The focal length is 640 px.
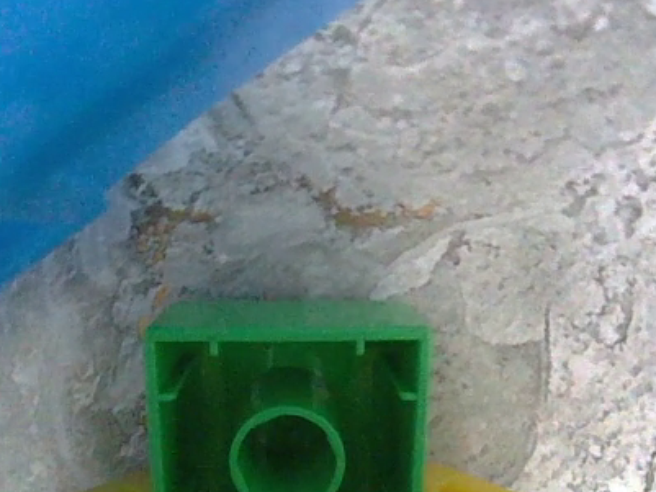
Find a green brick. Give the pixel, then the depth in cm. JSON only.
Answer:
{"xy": [287, 438], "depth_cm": 8.7}

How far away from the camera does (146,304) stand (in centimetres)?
9.2

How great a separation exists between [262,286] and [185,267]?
0.038 ft

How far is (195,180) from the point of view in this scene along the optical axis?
9.1 cm

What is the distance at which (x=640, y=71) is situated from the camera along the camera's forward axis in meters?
0.094

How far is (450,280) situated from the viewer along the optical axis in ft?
0.309

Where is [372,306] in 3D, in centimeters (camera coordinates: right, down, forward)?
(0.6, 0.8, 8.8)

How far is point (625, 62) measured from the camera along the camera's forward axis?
93 millimetres

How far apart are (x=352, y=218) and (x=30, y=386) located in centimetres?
5.4

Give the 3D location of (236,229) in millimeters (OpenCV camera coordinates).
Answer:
(-13, -2, 92)

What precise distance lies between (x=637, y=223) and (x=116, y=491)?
81mm

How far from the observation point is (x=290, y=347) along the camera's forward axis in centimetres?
8.6

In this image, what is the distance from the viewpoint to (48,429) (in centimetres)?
9.2

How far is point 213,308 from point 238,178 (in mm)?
19

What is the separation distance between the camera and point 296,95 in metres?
0.091

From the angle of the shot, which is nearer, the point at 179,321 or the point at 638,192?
the point at 179,321
